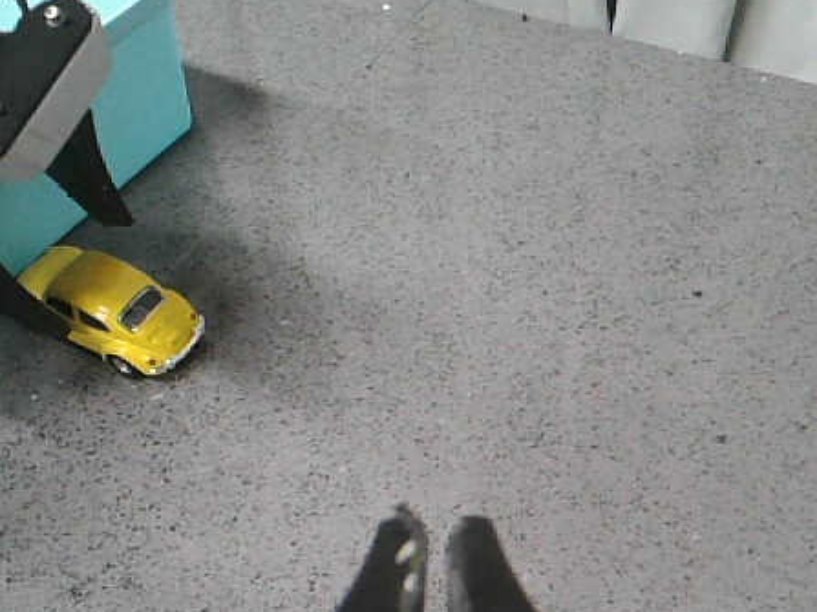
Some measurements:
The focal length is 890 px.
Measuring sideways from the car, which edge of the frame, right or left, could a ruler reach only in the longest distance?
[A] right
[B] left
A
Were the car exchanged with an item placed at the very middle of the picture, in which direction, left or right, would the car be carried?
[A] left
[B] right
B
